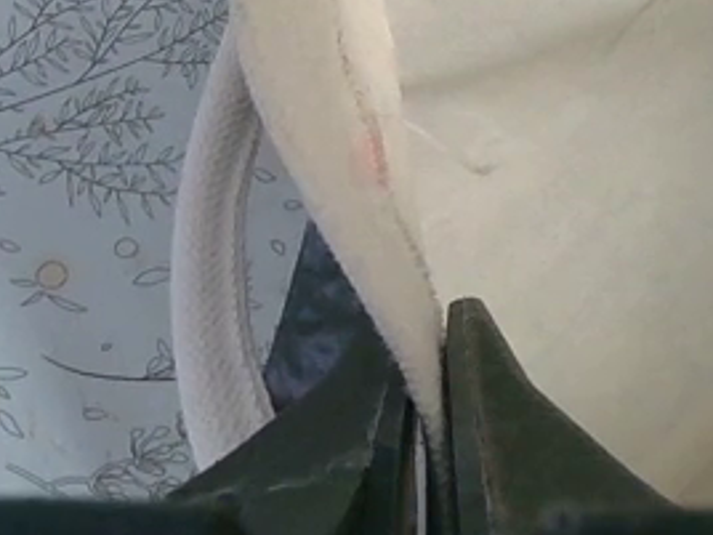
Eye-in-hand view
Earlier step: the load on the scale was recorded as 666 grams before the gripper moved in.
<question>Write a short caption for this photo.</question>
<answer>Gripper holding cream-colored fabric</answer>
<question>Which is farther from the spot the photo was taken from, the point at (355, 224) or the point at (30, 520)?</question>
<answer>The point at (355, 224).</answer>
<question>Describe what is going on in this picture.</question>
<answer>Dark gripper jaws are closed around a fold of cream-colored fabric that has a small reddish mark on it. A pale strap-like loop curves beside the fold, and behind it is a light surface printed with leafy branches.</answer>
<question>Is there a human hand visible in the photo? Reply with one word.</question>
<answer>No</answer>
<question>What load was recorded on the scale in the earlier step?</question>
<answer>666 grams</answer>
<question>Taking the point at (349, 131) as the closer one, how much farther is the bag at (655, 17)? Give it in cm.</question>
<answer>5.4 cm.</answer>
